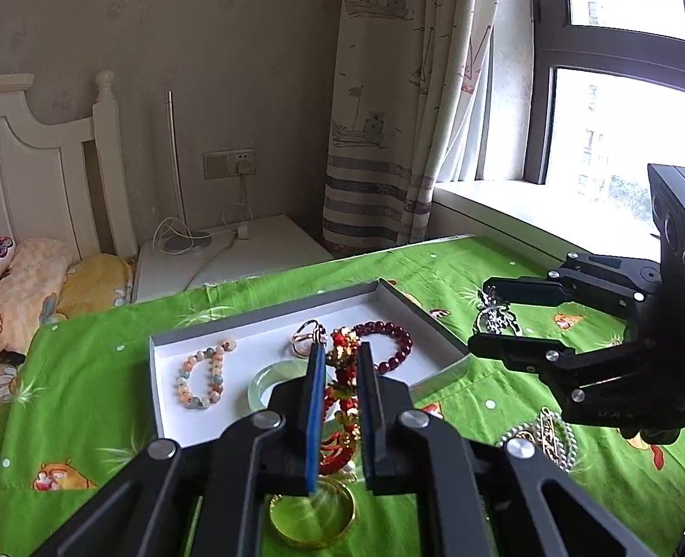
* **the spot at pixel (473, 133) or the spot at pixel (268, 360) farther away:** spot at pixel (473, 133)
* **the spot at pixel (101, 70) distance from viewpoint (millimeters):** 683
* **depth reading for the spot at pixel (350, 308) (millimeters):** 426
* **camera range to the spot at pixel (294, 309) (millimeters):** 395
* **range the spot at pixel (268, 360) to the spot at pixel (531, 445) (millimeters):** 305
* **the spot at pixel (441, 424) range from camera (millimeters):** 79
